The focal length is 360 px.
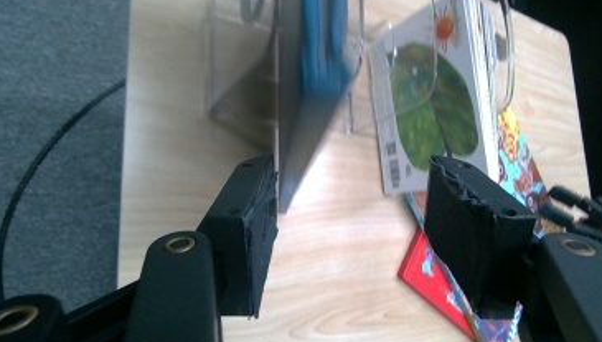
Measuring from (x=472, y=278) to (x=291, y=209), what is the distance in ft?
0.91

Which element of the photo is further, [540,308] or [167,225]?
[167,225]

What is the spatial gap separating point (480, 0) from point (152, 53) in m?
0.31

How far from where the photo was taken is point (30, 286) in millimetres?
758

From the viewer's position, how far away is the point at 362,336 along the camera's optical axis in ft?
1.22

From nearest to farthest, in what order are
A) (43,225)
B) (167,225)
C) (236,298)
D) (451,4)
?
1. (236,298)
2. (167,225)
3. (451,4)
4. (43,225)

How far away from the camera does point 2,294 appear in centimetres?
73.4

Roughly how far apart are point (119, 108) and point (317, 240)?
73.7 centimetres

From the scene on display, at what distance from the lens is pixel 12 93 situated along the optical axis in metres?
0.80

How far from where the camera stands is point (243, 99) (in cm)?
34.8

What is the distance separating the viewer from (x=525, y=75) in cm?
61.6

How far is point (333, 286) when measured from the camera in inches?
14.31

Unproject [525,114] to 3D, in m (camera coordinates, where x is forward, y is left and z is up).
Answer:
(0.597, -0.385, 0.096)

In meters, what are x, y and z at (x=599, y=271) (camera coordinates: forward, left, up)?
(0.058, -0.051, -0.017)

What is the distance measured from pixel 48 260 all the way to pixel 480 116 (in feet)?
2.86

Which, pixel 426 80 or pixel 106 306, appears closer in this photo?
pixel 106 306

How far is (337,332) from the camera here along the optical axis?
0.36 m

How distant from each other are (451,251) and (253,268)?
0.05 meters

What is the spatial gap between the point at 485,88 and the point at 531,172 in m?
0.30

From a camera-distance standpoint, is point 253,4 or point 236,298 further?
point 253,4

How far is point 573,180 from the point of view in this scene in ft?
2.12

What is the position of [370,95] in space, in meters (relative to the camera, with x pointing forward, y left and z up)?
(0.428, -0.083, 0.091)

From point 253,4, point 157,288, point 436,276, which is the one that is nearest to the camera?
point 157,288
